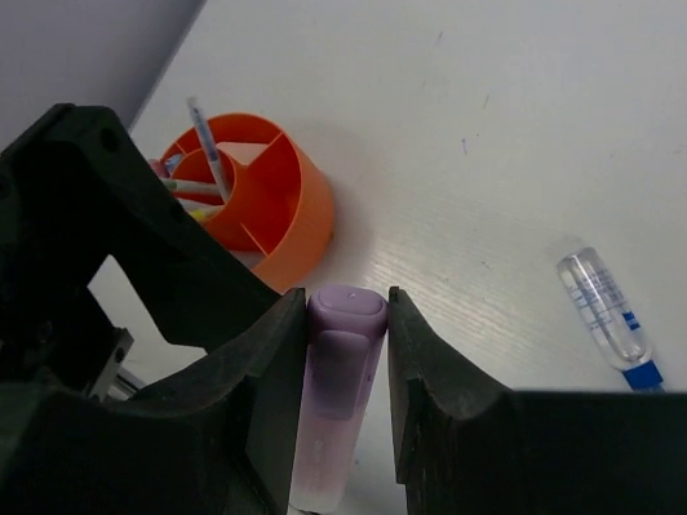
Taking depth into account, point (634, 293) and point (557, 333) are 2.6 inches apart.
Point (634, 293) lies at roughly 14.9 inches from the camera.
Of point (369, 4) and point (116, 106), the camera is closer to point (369, 4).
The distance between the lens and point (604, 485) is 1.2 inches.
